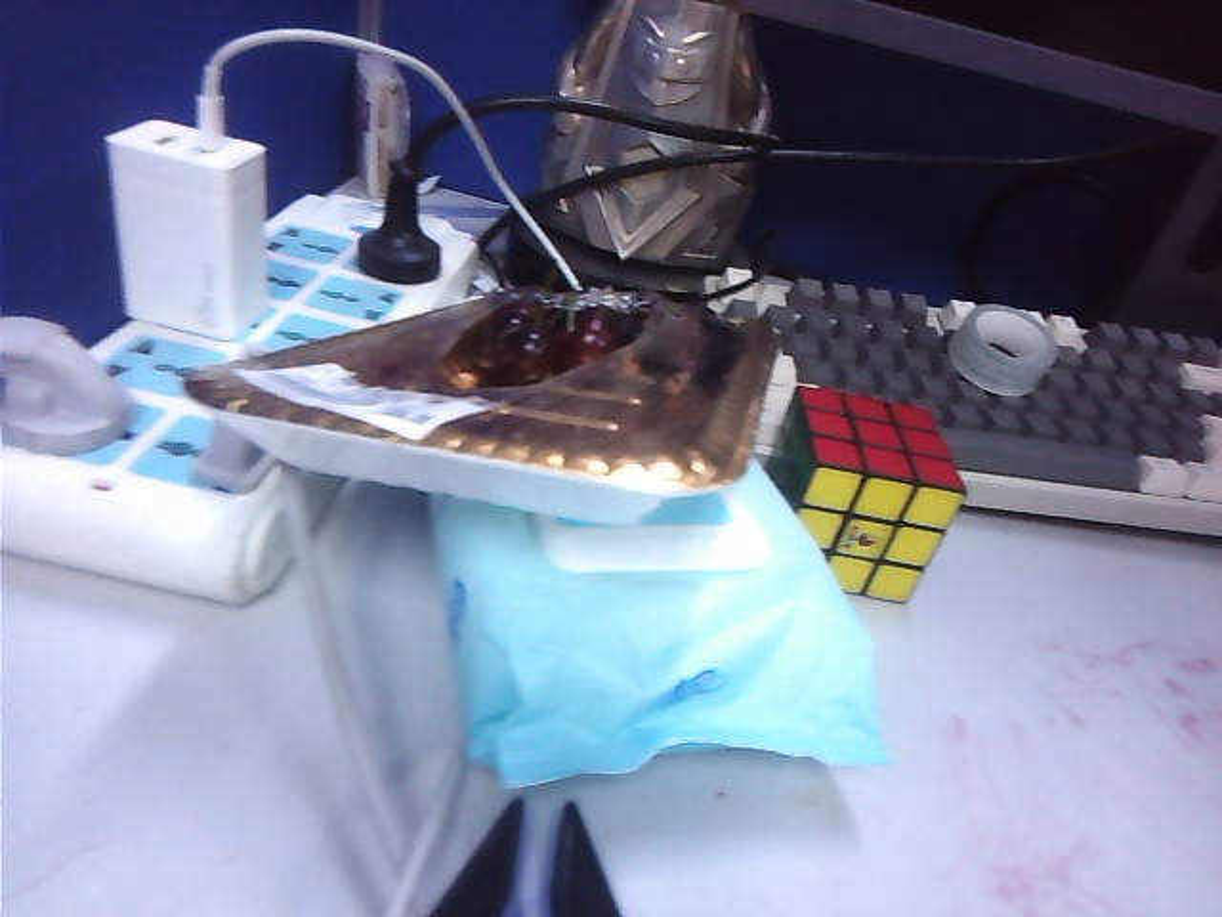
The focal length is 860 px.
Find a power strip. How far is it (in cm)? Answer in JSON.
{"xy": [125, 511], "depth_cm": 26.1}
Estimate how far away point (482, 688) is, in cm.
22.5
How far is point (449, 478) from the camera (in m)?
0.196
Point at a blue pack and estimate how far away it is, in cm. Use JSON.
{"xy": [596, 669], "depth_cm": 22.3}
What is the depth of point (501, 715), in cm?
22.0
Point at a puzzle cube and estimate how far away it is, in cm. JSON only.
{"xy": [863, 467], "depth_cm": 31.2}
